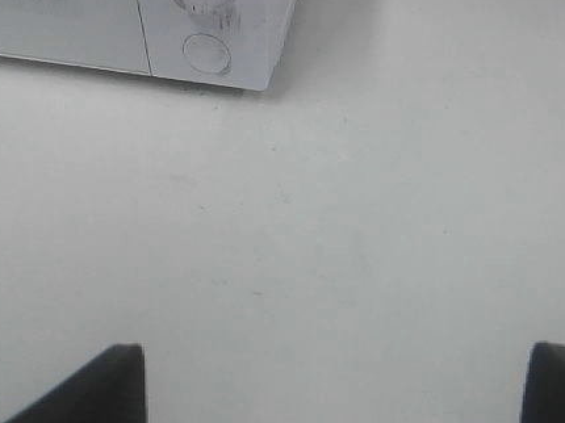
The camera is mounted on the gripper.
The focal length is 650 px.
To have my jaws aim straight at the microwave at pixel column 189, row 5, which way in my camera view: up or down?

Up

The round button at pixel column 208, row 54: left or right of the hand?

Left

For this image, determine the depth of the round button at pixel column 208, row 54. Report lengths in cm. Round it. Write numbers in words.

Fifty centimetres

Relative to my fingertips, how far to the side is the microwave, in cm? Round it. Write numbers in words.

Left by nine centimetres

